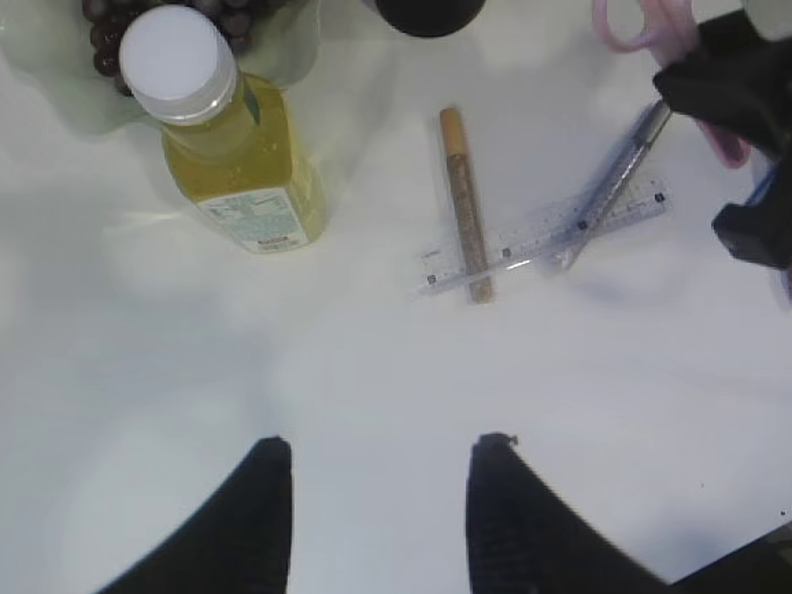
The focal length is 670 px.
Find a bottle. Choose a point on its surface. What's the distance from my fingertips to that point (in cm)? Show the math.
Where the fingertips would meet: at (379, 484), depth: about 12.0 cm
Bottle: at (236, 160), depth: about 30.2 cm
Forward = object depth - fingertip depth = 30.2 - 12.0 = 18.2 cm
Right of the fingertips: about -6.1 cm
Down from the fingertips: about -9.7 cm
Total distance = sqrt(forward^2 + right^2 + down^2) = sqrt(18.2^2 + (-6.1)^2 + (-9.7)^2) = 21.5 cm
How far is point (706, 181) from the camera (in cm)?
43.0
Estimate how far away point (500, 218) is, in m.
0.436
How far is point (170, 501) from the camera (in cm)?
42.5
